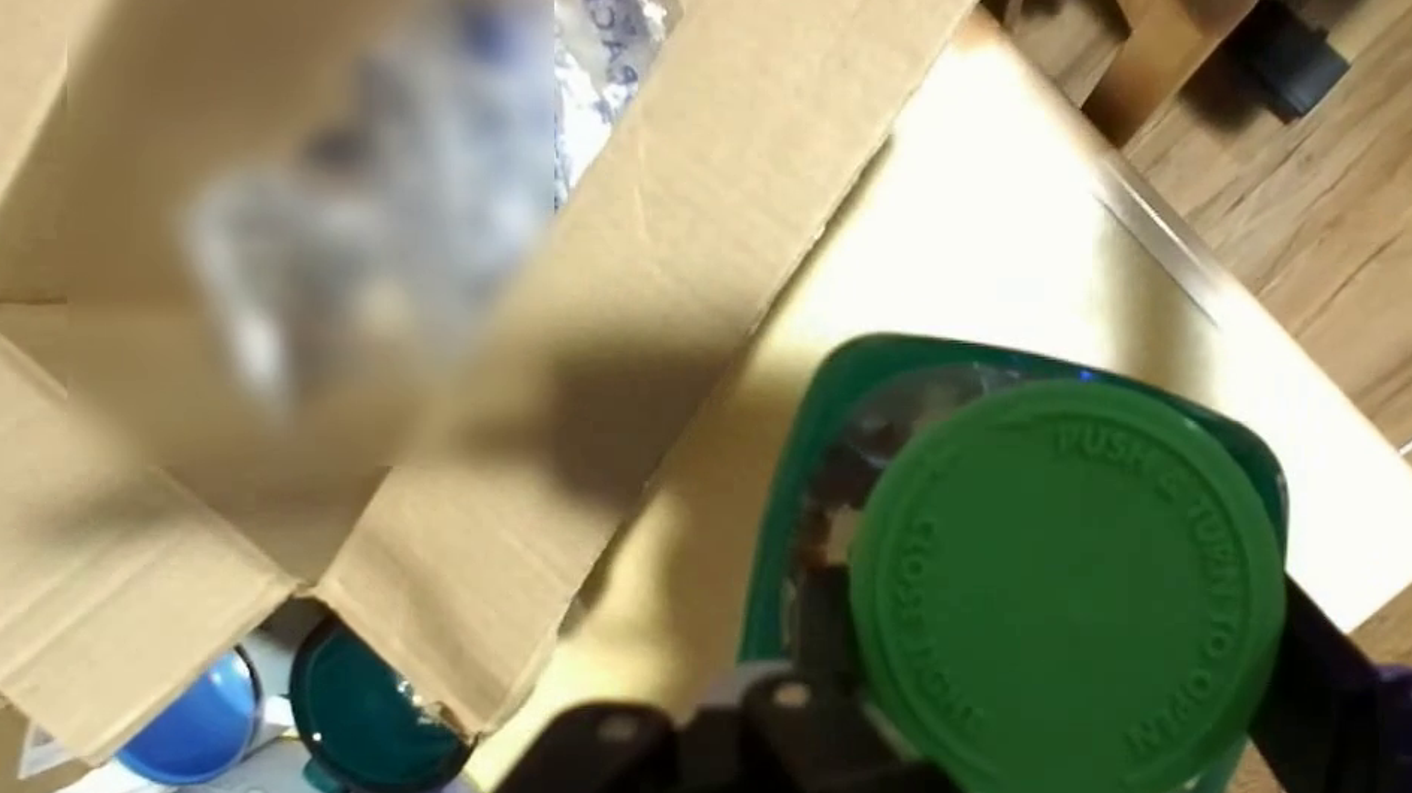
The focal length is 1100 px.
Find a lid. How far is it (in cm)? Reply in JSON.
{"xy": [1064, 554], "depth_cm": 14.0}
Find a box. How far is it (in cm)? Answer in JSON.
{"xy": [88, 547], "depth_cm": 36.9}
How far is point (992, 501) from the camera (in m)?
0.141
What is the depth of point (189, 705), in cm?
57.1
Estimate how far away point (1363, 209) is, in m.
1.263
